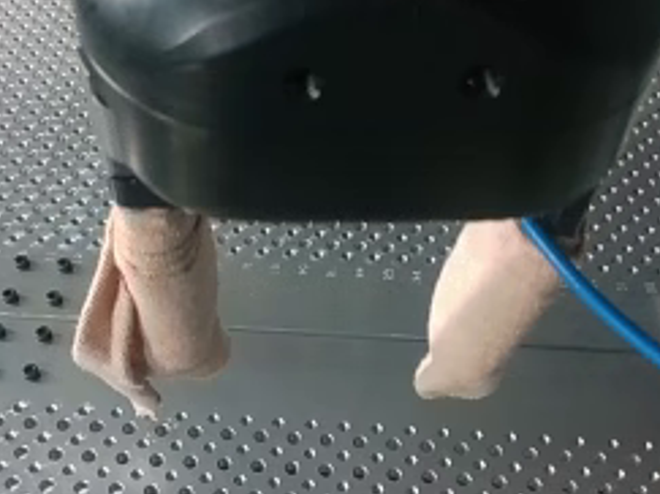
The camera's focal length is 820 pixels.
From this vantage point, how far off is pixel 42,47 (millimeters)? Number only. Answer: 739
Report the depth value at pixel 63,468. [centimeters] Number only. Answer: 46.7
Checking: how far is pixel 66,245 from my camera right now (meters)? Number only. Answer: 0.583
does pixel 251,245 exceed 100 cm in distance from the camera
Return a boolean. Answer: false
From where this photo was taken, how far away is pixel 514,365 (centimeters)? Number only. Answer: 53.4
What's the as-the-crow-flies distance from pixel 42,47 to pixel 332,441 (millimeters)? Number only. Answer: 466
